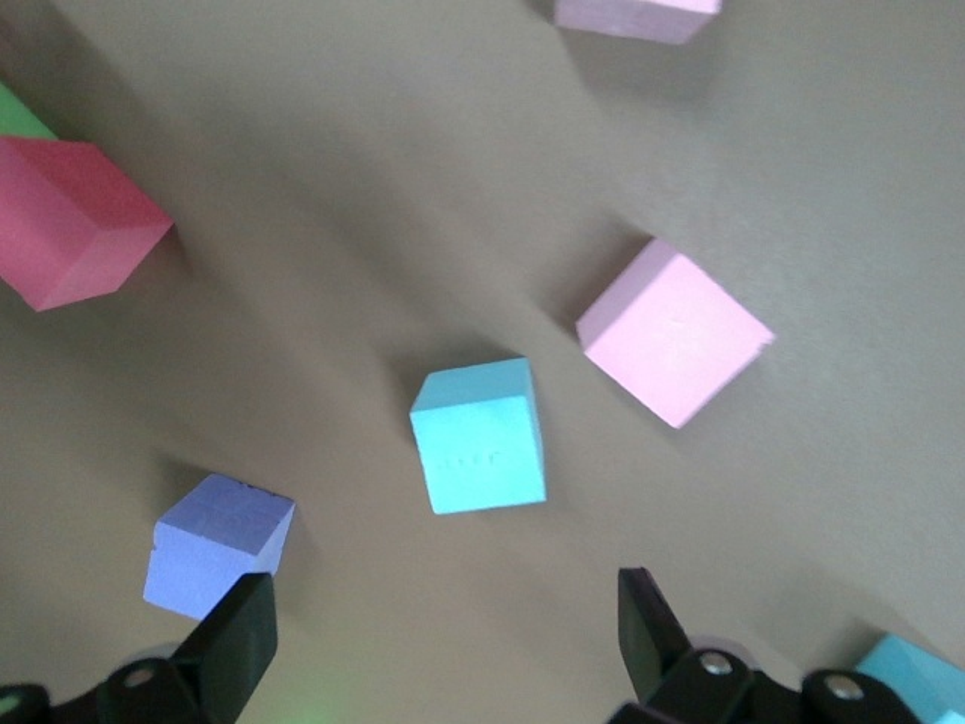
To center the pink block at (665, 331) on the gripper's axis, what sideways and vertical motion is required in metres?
0.094 metres right / 0.063 metres up.
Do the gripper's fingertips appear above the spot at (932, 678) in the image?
Yes.
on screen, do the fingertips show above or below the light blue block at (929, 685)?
Above.
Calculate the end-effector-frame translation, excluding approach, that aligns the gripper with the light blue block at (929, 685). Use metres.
0.268 metres right / 0.144 metres down.
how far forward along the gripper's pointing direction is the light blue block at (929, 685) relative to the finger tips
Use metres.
Approx. 0.152 metres.
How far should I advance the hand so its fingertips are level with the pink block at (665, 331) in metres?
Approx. 0.110 metres.
